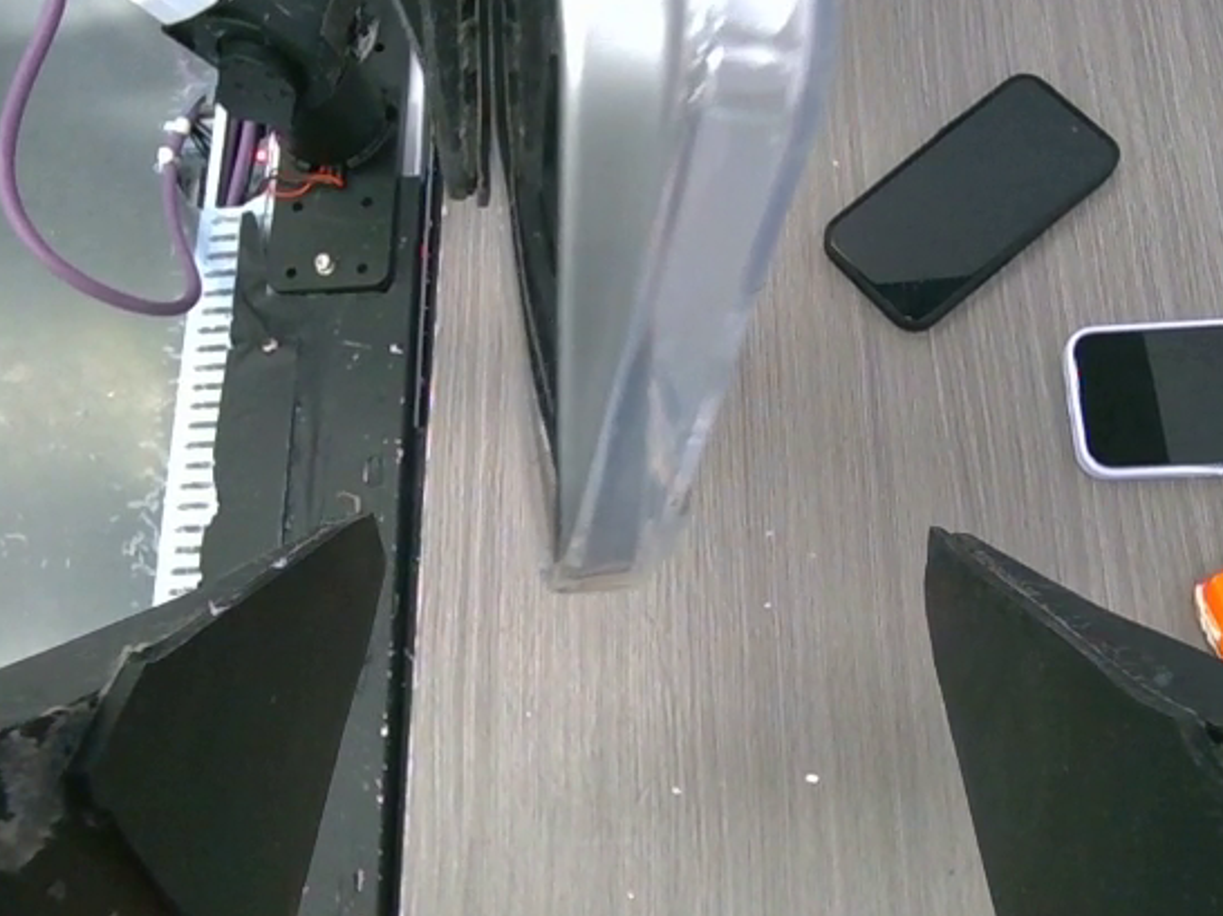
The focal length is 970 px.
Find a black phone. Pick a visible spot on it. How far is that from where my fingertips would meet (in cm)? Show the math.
Where the fingertips would meet: at (646, 547), depth ~ 14.9 cm
Black phone: at (928, 234), depth ~ 49.5 cm
Forward = object depth - fingertip depth = 49.5 - 14.9 = 34.6 cm
Right of the fingertips ~ 13.7 cm
Down from the fingertips ~ -12.1 cm
Distance = sqrt(forward**2 + right**2 + down**2) = sqrt(34.6**2 + 13.7**2 + (-12.1)**2) = 39.1 cm
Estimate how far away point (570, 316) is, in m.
0.082
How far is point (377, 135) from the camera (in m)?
0.531
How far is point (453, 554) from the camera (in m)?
0.486
